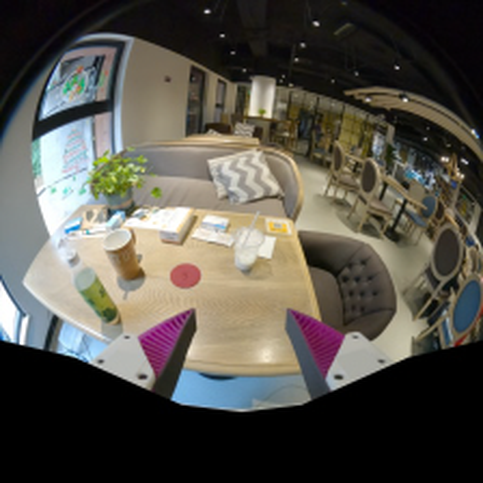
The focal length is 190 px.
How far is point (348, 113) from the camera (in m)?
4.254
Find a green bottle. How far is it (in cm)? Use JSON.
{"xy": [100, 298], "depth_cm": 29.8}
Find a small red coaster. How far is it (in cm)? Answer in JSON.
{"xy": [186, 274], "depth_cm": 51.8}
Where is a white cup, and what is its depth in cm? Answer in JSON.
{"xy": [249, 253], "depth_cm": 51.1}
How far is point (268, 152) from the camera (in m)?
1.489
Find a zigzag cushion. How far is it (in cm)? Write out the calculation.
Position in the image: (242, 175)
Edges: (226, 190), (268, 172)
Span in pixels = √((268 − 226)² + (190 − 172)²) = 46 px
True span ≈ 34.6 cm
Distance from the camera = focal length × true span ÷ span in pixels = 190 × 34.6 ÷ 46 = 142.9 cm
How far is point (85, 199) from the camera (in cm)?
125.1
